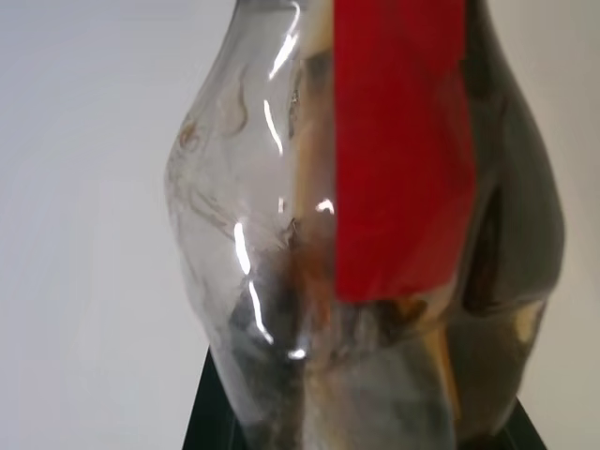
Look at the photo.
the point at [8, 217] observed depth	364 millimetres
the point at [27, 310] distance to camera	354 millimetres
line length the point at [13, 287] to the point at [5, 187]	101 millimetres
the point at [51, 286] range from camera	354 millimetres
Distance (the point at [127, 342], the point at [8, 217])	178 millimetres
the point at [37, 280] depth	356 millimetres
